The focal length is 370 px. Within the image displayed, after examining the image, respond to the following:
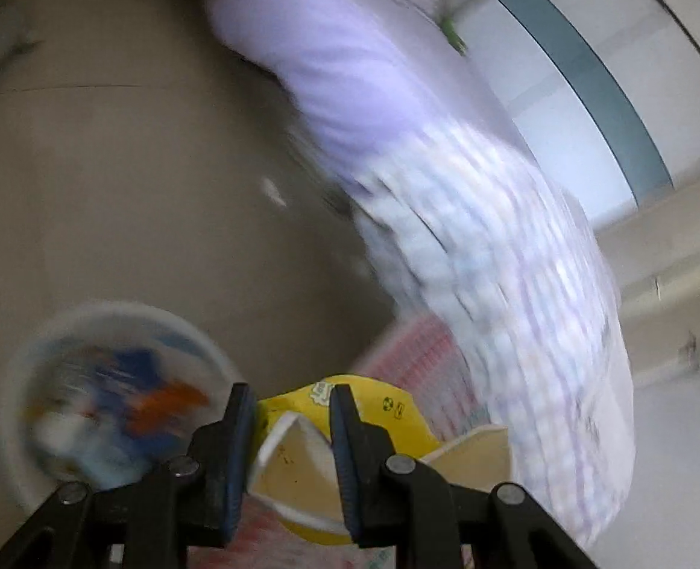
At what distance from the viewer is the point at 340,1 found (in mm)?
576

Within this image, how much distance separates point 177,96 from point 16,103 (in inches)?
14.53

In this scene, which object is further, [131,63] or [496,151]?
[131,63]

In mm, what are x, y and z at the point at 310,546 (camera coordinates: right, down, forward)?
(-23, 202, 233)

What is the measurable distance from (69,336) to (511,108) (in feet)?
8.064

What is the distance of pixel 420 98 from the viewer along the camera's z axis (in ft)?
1.786

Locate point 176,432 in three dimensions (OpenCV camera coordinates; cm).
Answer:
(-13.2, 11.6, 24.9)

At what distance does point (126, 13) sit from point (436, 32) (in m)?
1.277

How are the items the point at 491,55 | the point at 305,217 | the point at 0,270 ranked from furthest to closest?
the point at 491,55 > the point at 305,217 > the point at 0,270

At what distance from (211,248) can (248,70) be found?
62.8 centimetres

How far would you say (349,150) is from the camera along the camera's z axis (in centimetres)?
56.8

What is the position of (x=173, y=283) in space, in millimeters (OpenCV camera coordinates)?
(-280, -3, 542)

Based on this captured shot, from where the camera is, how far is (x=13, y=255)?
0.360 metres

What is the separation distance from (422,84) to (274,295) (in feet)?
1.547

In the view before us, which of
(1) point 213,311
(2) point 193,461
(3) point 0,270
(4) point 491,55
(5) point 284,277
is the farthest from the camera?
(4) point 491,55

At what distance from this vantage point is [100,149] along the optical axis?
518 millimetres

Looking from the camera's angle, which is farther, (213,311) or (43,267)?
(213,311)

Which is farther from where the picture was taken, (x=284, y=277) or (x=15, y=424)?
(x=284, y=277)

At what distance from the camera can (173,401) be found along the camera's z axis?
0.257m

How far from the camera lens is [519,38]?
6.000 ft

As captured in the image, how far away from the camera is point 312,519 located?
0.299 ft

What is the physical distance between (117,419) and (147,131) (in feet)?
1.972

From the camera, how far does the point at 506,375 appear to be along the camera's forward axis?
1.386 ft
